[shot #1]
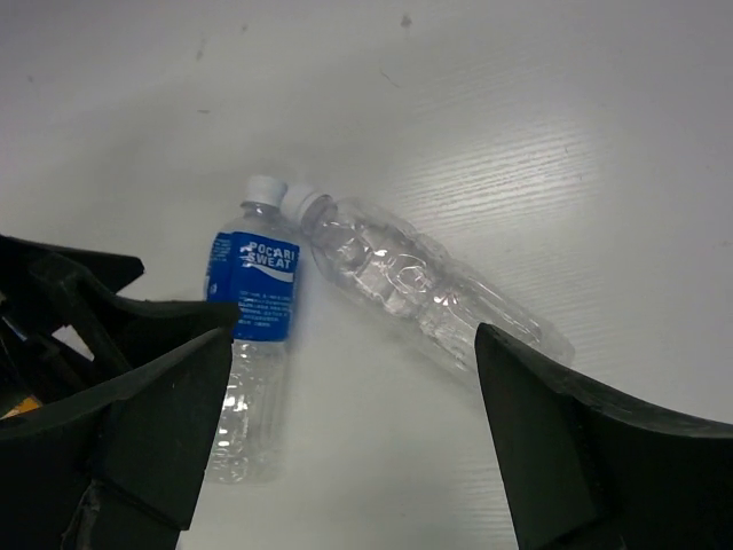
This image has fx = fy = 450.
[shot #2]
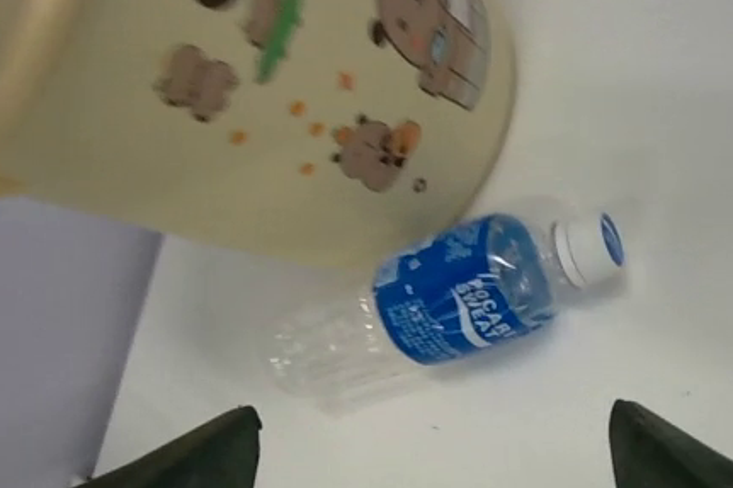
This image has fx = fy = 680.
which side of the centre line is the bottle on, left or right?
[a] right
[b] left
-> [a]
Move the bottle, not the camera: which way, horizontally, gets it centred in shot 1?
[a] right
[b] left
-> [a]
